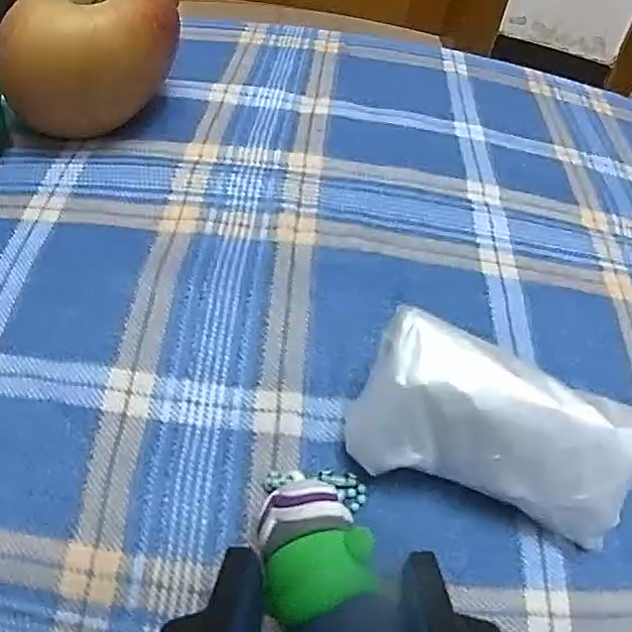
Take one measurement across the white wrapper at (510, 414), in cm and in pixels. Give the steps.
Real span ≈ 3.0 cm
Edges: (476, 490), (532, 366)
Span in pixels = √((532 - 476)² + (490 - 366)²) = 136 px
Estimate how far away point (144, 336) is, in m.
0.16
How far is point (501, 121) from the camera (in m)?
0.25
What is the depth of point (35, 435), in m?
0.14
